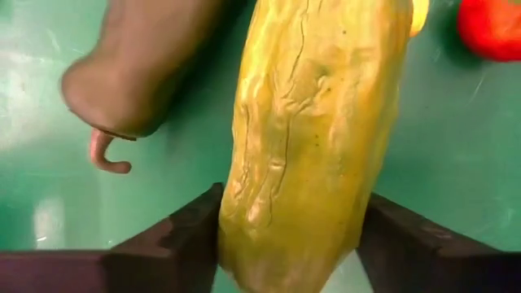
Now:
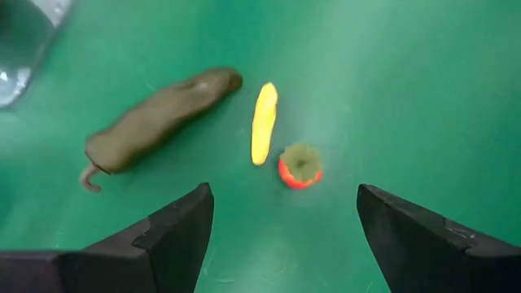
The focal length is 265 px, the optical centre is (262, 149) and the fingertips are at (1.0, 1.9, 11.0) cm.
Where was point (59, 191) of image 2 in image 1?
[75, 185]
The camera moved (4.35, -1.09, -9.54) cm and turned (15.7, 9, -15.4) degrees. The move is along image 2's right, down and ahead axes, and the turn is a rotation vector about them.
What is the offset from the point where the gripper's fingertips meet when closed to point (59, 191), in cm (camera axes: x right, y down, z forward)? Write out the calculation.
Match in image 1: (75, 185)
Lens distortion: small
Without the rotation = (75, 185) rotated by (-15.7, -9, 15.4) degrees = (-23, 204)
Shift in x = -23 - 59 = -82 px
Pixels from centre = -23 - 262 = -285 px
Depth = (focal length · move right - pixels from centre · move ahead) / shift = (265 · 4.35 - (-285) · (-9.54)) / (-82) = (1152.75 - 2718.9) / (-82) = -1566.15 / (-82) = 19.1 cm
Right of the camera ≈ -14.9 cm
Down from the camera ≈ 3.1 cm
From the fingertips = (right, down, depth) - fingertips = (-14.9, 3.1, 19.1) - (1.0, 1.9, 11.0) = (-15.9, 1.2, 8.1) cm
Between the fingers? no
